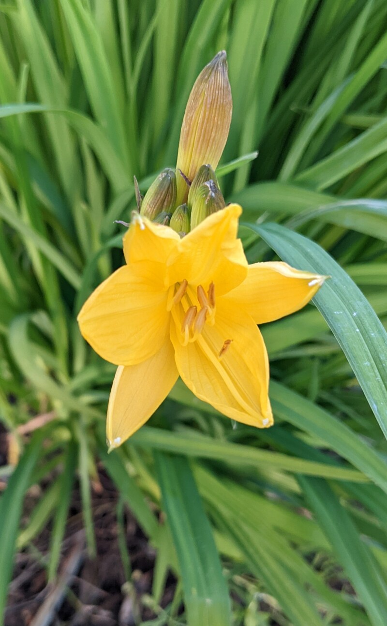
[request] How wide is the flower bud @ (204,121) where the fingers would close on it? Use centimetres. Just the number.
[reply] 1.3
[request] Looking at the picture, what's the actual width of the pointed petal @ (229,366)? Use centimetres. Just the number.
[reply] 2.5
[request] Roughly how long would you say the cluster of flower buds @ (195,156) is? Use centimetres. Just the number.
[reply] 5.2
